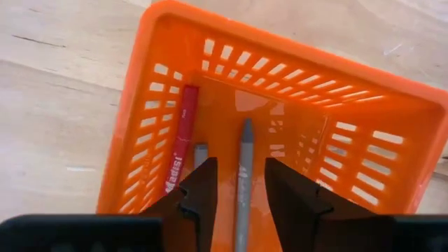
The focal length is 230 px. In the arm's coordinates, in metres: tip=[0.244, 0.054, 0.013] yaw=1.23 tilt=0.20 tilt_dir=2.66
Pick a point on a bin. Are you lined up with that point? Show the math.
Bin: at (392, 94)
Spot straight below the gripper: (239, 154)
Gap right in the image ≈ 0.052 m
Gap up in the image ≈ 0.035 m
Image right, in the arm's axes = (cos(yaw), sin(yaw)) = (cos(1.23), sin(1.23)) = (0.334, 0.942)
Image up, in the arm's axes = (-sin(yaw), cos(yaw)) = (-0.942, 0.334)
Move = gap right × image right + gap up × image up = 0.052 × (0.334, 0.942) + 0.035 × (-0.942, 0.334) = (-0.016, 0.061) m
New position = tip + move = (0.244, 0.054) + (-0.016, 0.061) = (0.228, 0.115) m
Length of the move = √((-0.016)² + 0.061²) = 0.063 m
Lined up (within 0.02 m)? 0.063 ≥ 0.02, so no
